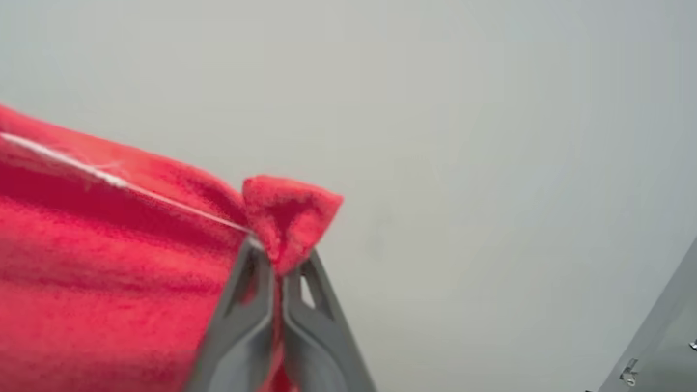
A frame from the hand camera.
### How far does the point at (119, 102) lie from the point of view of this shot?
548 mm

### What's the distance from my viewpoint to the point at (471, 210)?
552 mm

### What is the distance between the camera and the point at (644, 176)?
514 mm

### Tell me the distance from the viewpoint to the point at (394, 46).
488 mm

### Estimate how far from the lens the point at (198, 89) is.
530 mm

